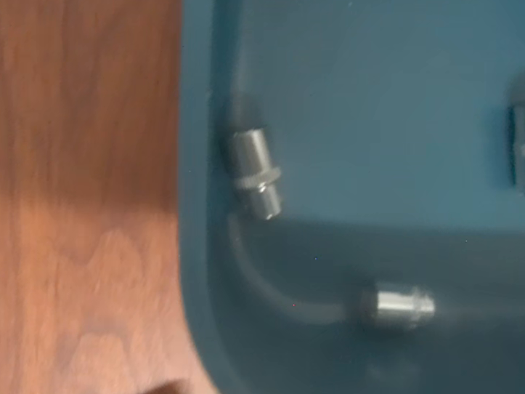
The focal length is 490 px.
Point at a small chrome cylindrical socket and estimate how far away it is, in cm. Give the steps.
Pixel: (255, 171)
Endpoints: (250, 128), (263, 219)
Size in pixels = sqrt((263 - 250)^2 + (219 - 128)^2) = 92 px
Actual size ≈ 2.7 cm
Depth = focal length * actual size / size in pixels = 490 * 2.7 / 92 = 14.4 cm
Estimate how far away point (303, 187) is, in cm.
16.7
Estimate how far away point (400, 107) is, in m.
0.169
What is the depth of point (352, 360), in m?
0.155
